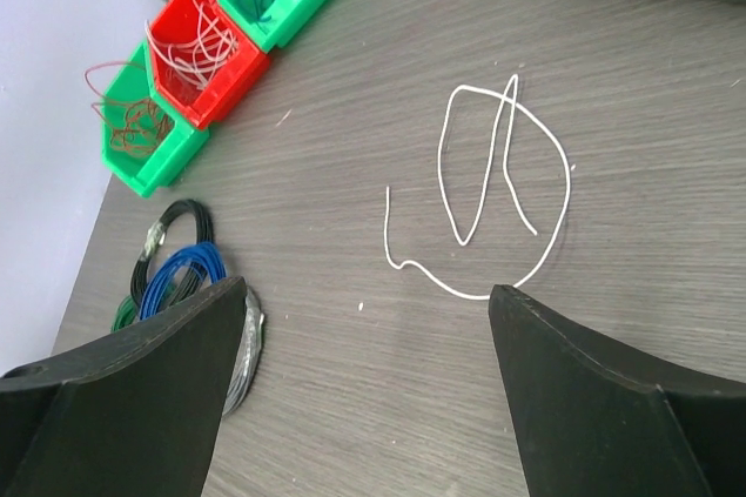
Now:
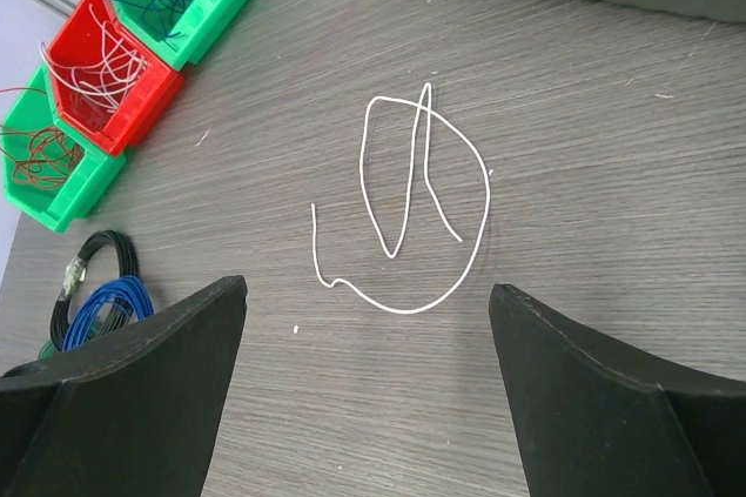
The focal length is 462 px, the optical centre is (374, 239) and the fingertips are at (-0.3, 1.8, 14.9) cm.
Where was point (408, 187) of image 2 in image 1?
[485, 177]
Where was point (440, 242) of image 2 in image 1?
[514, 233]
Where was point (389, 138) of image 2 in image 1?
[470, 127]
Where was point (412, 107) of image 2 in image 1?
[496, 99]
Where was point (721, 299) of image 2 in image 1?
out of view
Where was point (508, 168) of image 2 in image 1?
[591, 165]
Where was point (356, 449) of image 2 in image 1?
[411, 426]
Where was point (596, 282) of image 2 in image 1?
[677, 286]
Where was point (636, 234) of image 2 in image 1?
[726, 240]
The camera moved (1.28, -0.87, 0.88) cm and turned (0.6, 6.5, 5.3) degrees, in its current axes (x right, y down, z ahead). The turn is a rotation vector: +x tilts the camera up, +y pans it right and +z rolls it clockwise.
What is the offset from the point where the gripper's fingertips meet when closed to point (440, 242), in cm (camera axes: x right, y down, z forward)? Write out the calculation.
In image 1: (514, 233)
Lens distortion: small
With the camera's turn undone = (514, 233) rotated by (-0.6, -6.5, -5.3) degrees = (458, 228)
Parallax in x = 458 - 440 = 18 px
Pixels from centre = 458 - 374 = 84 px
Depth = (focal length * move right - pixels from centre * move ahead) / parallax = (462 * 1.28 - 84 * 0.88) / 18 = (591.36 - 73.92) / 18 = 517.44 / 18 = 28.7 cm
Right of the camera = (x - centre x) * depth / focal length = (440 - 374) * 28.7 / 462 = 4.1 cm
Down from the camera = (y - centre y) * depth / focal length = (242 - 239) * 28.7 / 462 = 0.2 cm
Offset = (right, down, depth) - fingertips = (4.1, 0.2, 28.7) - (-0.3, 1.8, 14.9) = (4.4, -1.6, 13.8) cm
Between the fingers? no
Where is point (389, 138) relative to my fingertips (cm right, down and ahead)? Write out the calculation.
In image 1: (470, 127)
Lens distortion: small
With the camera's turn undone = (470, 127) rotated by (-0.6, -6.5, -5.3) degrees = (406, 128)
Parallax in x = 406 - 389 = 17 px
Pixels from centre = 406 - 374 = 32 px
Depth = (focal length * move right - pixels from centre * move ahead) / parallax = (462 * 1.28 - 32 * 0.88) / 17 = (591.36 - 28.16) / 17 = 563.2 / 17 = 33.1 cm
Right of the camera = (x - centre x) * depth / focal length = (389 - 374) * 33.1 / 462 = 1.1 cm
Down from the camera = (y - centre y) * depth / focal length = (138 - 239) * 33.1 / 462 = -7.2 cm
Offset = (right, down, depth) - fingertips = (1.1, -7.2, 33.1) - (-0.3, 1.8, 14.9) = (1.4, -9.0, 18.2) cm
Between the fingers? no
